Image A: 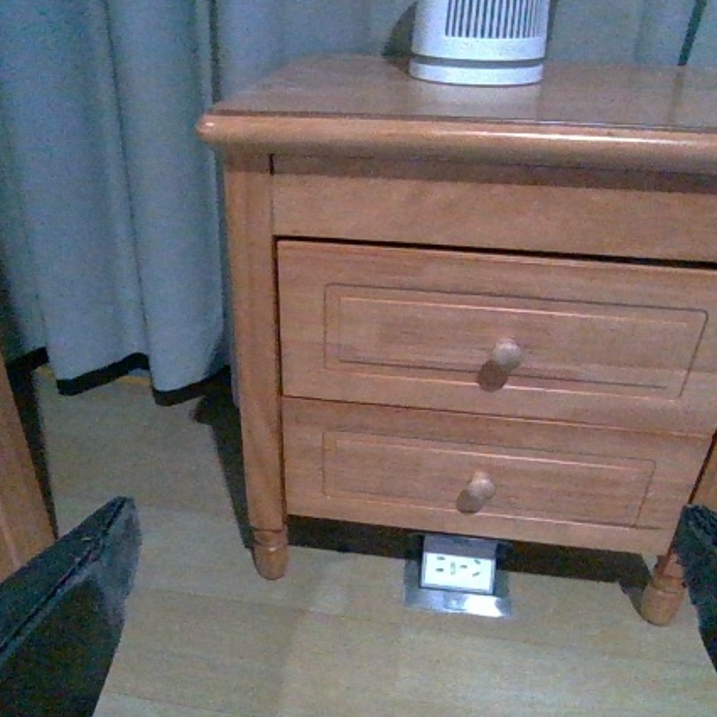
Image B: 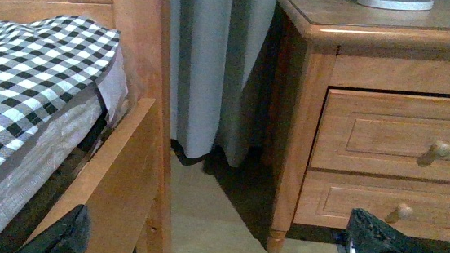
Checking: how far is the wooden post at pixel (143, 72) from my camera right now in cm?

43.0 cm

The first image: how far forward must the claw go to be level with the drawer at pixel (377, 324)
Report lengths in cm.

40.5 cm

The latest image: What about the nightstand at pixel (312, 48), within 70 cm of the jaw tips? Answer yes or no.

yes

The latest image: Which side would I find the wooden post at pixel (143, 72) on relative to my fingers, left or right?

left

